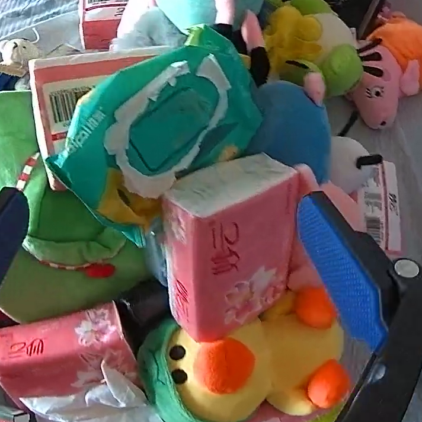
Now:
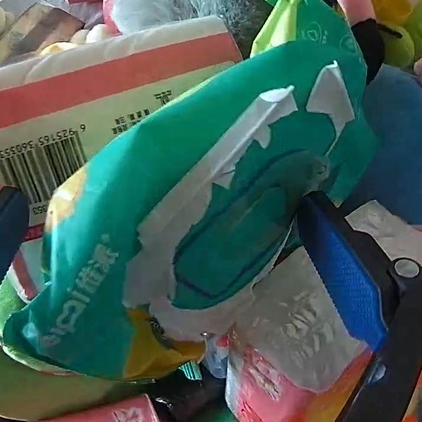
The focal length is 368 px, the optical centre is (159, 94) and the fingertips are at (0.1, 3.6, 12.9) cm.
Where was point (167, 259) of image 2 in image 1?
[126, 127]
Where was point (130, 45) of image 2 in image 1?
[119, 54]
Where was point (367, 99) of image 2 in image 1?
[259, 94]
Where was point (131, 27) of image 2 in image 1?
[121, 49]
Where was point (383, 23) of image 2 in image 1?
[295, 60]
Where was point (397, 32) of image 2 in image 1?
[304, 65]
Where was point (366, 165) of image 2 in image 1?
[256, 128]
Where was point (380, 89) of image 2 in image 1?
[272, 91]
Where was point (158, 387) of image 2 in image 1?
[123, 294]
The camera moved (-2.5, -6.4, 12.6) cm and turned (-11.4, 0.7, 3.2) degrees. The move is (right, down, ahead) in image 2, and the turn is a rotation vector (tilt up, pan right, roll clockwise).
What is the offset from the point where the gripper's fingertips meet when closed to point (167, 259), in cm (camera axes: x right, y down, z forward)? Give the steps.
Same point in image 1: (126, 127)
Lens distortion: significant, but it mostly cancels in the depth
Corrected for the turn = (126, 127) rotated by (11.4, -0.7, -3.2) degrees = (121, 55)
Parallax in y = 55 - 259 = -204 px
Pixels from centre = 55 - 94 = -39 px
Depth = (focal length * move down - pixels from centre * move ahead) / parallax = (368 * (-6.4) - (-39) * 12.6) / (-204) = (-2355.2 - (-491.4)) / (-204) = -1863.8 / (-204) = 9.1 cm
Right of the camera ~ 0.2 cm
Down from the camera ~ 4.4 cm
From the fingertips = (right, down, depth) - fingertips = (0.2, 4.4, 9.1) - (0.1, 3.6, 12.9) = (0.1, 0.8, -3.8) cm
Between the fingers? maybe
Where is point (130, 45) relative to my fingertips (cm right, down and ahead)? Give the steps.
Same point in image 1: (119, 54)
Lens distortion: small
Corrected for the turn = (119, 54) rotated by (11.4, -0.7, -3.2) degrees = (108, -20)
Parallax in y = -20 - 45 = -65 px
Pixels from centre = -20 - 94 = -114 px
Depth = (focal length * move down - pixels from centre * move ahead) / parallax = (368 * (-6.4) - (-114) * 12.6) / (-65) = (-2355.2 - (-1436.4)) / (-65) = -918.8 / (-65) = 14.1 cm
Right of the camera = (x - centre x) * depth / focal length = (130 - 159) * 14.1 / 368 = -1.1 cm
Down from the camera = (y - centre y) * depth / focal length = (45 - 94) * 14.1 / 368 = -1.9 cm
From the fingertips = (right, down, depth) - fingertips = (-1.1, -1.9, 14.1) - (0.1, 3.6, 12.9) = (-1.2, -5.5, 1.2) cm
Between the fingers? no
